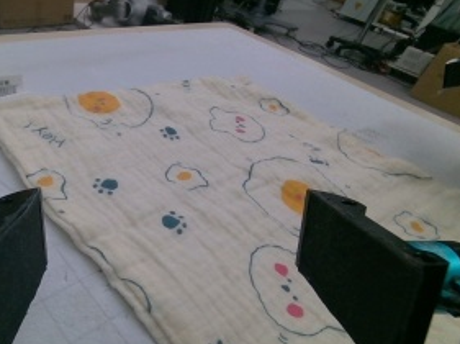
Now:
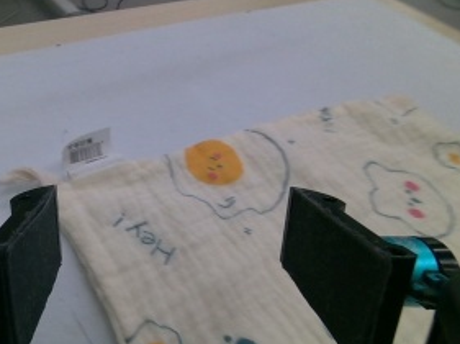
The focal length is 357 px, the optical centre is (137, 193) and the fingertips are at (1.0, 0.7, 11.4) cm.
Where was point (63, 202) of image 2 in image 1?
out of view
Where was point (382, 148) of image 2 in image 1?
[223, 101]
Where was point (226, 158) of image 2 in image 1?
[109, 100]
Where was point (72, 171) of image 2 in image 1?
out of view
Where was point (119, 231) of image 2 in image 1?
[27, 131]
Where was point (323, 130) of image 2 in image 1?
[183, 91]
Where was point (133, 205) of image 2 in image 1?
[38, 118]
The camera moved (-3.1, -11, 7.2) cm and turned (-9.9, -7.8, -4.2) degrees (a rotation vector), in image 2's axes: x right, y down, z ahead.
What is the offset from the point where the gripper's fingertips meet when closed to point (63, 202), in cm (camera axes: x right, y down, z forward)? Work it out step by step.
Match in image 1: out of view, so can't triangulate
Estimated depth: about 18.2 cm
Right of the camera = (x - centre x) * depth / focal length = (63 - 137) * 18.2 / 357 = -3.8 cm
Down from the camera = (y - centre y) * depth / focal length = (202 - 193) * 18.2 / 357 = 0.5 cm
From the fingertips = (right, down, depth) - fingertips = (-3.8, 0.5, 18.2) - (1.0, 0.7, 11.4) = (-4.8, -0.2, 6.8) cm
Would closing now pinch that exact spot? no
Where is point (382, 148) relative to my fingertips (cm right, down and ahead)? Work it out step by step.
Match in image 1: (223, 101)
Lens distortion: small
Without the rotation = (223, 101) rotated by (9.9, 7.8, 4.2) degrees = (294, 35)
Parallax in y = 35 - 148 = -113 px
Pixels from centre = 35 - 193 = -158 px
Depth = (focal length * move down - pixels from centre * move ahead) / parallax = (357 * (-11) - (-158) * 7.2) / (-113) = (-3927 - (-1137.6)) / (-113) = -2789.4 / (-113) = 24.7 cm
Right of the camera: about 17.1 cm
Down from the camera: about -3.2 cm
From the fingertips = (right, down, depth) - fingertips = (17.1, -3.2, 24.7) - (1.0, 0.7, 11.4) = (16.1, -3.9, 13.3) cm
Would closing now pinch that exact spot? no
